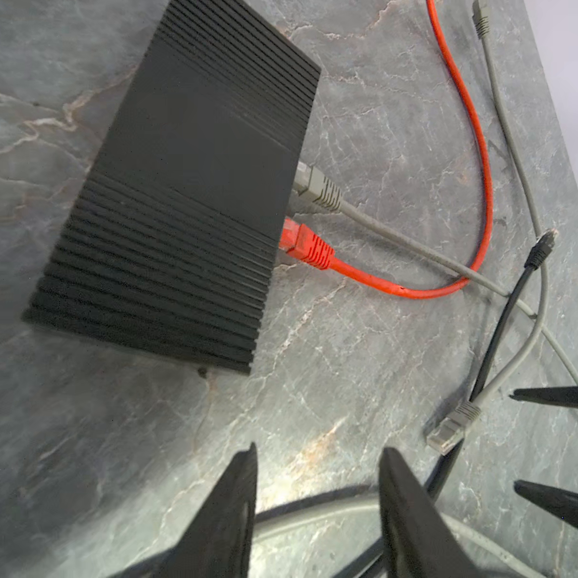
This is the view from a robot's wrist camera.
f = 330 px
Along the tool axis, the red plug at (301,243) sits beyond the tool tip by 3.1 inches.
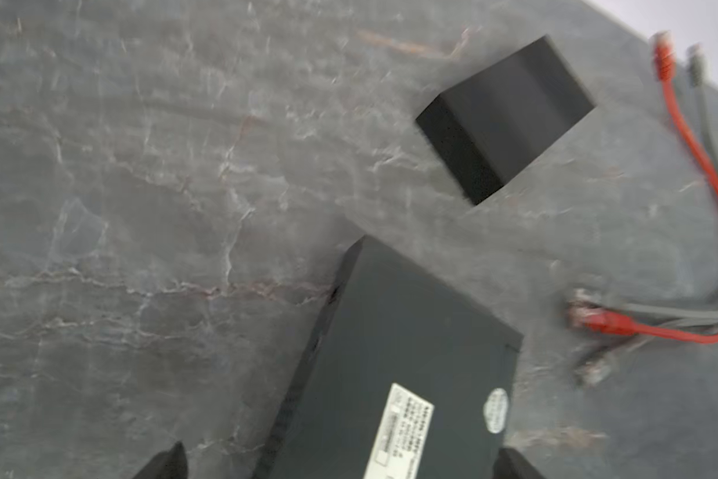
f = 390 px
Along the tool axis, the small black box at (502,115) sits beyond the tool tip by 7.9 inches.
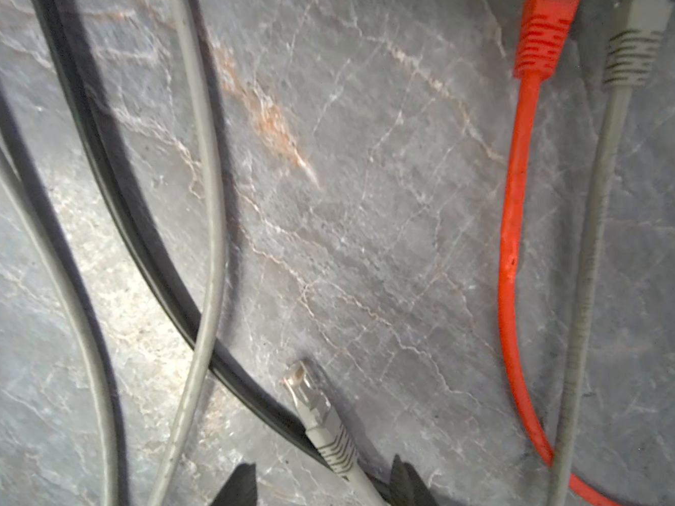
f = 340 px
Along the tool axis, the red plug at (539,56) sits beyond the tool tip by 2.5 inches.
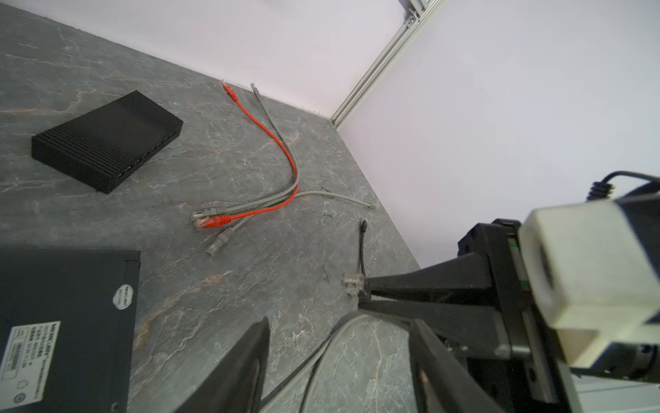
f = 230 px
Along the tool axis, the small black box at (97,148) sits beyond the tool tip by 7.4 inches.
